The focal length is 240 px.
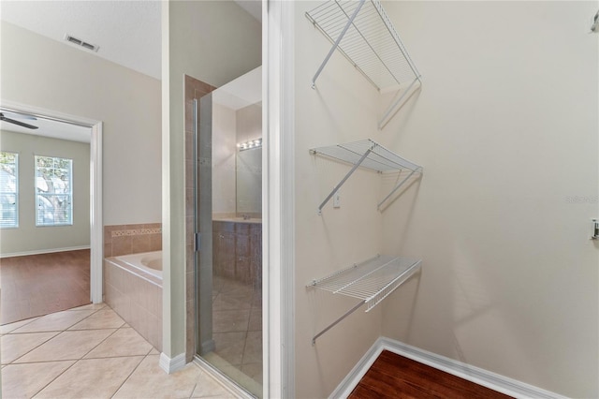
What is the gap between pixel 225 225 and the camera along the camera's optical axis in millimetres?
1530

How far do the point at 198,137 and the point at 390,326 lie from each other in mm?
1951

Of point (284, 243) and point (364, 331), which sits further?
point (364, 331)

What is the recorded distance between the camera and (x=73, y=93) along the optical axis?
2.44m

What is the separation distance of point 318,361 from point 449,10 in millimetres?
2262

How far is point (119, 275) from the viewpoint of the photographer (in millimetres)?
2311

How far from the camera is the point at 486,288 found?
4.90 feet

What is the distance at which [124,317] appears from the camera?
7.30 ft

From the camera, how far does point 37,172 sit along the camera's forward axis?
263 cm

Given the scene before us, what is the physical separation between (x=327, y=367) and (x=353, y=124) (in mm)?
1379

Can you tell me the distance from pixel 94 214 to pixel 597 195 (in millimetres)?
3910

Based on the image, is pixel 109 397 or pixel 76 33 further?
pixel 76 33

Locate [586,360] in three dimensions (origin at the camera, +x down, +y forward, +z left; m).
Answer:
(0.82, 1.24, -1.47)

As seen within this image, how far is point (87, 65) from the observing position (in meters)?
2.53

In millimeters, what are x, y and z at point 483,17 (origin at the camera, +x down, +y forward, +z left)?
(-1117, 1489, -1129)

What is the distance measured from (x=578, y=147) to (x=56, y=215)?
515cm

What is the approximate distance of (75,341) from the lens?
6.10ft

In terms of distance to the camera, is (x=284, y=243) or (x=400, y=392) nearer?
(x=284, y=243)

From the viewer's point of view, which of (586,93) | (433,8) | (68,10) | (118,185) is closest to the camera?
(586,93)

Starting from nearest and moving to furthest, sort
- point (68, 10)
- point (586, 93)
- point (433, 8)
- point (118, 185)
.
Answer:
point (586, 93), point (433, 8), point (68, 10), point (118, 185)

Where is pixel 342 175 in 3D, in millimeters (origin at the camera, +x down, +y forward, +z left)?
(-136, 1380, -242)

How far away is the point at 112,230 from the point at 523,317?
361 centimetres

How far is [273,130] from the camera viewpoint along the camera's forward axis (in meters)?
1.03
